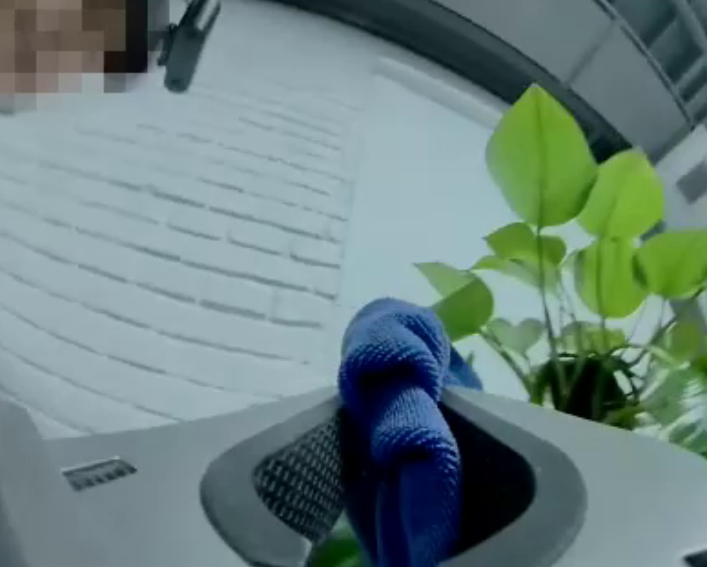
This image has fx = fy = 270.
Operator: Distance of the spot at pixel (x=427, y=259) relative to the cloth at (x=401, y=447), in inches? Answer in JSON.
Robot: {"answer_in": 25.3}
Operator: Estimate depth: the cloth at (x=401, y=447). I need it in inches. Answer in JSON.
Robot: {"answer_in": 2.8}
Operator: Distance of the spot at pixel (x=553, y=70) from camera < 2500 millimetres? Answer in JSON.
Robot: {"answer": true}
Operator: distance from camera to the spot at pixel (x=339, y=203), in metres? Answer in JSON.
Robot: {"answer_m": 0.681}
